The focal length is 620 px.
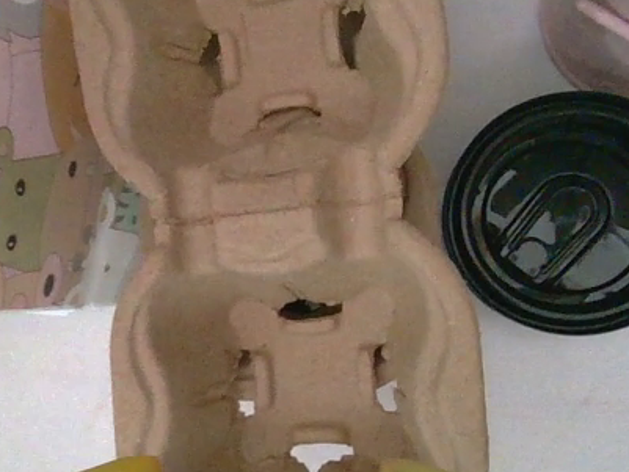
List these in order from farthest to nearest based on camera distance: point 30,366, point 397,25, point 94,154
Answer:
1. point 30,366
2. point 94,154
3. point 397,25

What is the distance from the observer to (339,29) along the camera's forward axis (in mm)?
207

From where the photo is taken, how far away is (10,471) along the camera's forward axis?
0.311 m

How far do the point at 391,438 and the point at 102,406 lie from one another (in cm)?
17.3

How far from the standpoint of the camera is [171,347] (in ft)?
0.608

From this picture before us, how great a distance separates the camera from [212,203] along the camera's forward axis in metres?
0.176

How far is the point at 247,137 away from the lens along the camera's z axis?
0.212 metres

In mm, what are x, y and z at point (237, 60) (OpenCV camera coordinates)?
(-27, -60, 214)

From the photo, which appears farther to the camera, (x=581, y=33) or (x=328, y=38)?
(x=581, y=33)

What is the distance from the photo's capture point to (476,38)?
0.942 feet

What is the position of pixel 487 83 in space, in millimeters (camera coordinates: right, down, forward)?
(76, -67, 284)

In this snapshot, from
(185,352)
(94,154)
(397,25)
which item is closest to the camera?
(397,25)

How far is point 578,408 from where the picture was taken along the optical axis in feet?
0.873

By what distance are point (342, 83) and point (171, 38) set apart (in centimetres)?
5.8

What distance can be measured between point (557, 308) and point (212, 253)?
0.445ft

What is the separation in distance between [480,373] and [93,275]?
0.164m

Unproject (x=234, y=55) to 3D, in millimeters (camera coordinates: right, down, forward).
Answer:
(-28, -62, 214)

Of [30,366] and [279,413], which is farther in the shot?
[30,366]

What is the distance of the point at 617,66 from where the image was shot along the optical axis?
0.785 feet

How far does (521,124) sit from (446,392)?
0.124 meters

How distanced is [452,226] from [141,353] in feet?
0.427

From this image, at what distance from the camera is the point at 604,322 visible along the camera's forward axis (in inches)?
9.03

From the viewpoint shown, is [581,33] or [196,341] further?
[581,33]
